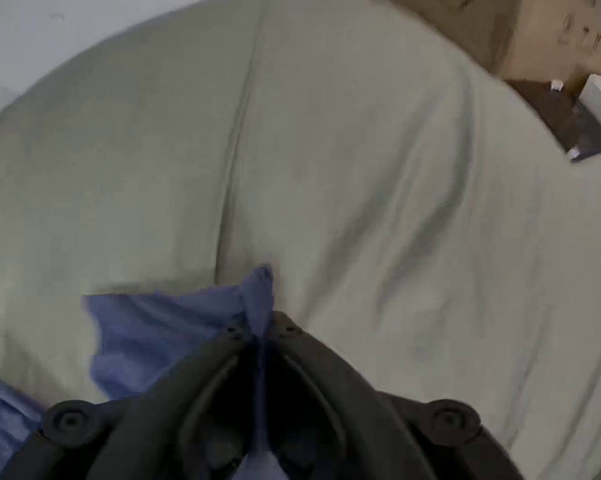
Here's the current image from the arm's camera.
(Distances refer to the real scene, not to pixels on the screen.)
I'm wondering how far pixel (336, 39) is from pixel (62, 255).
46.9 cm.
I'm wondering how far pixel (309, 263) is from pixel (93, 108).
43.0 cm.
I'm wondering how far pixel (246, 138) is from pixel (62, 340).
27.8 cm.
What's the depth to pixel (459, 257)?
19.1 cm.
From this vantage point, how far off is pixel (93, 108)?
30.4 cm.
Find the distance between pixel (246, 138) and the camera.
24.6 cm.
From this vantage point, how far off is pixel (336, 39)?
32.0 cm.
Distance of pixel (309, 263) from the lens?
19.6 cm.
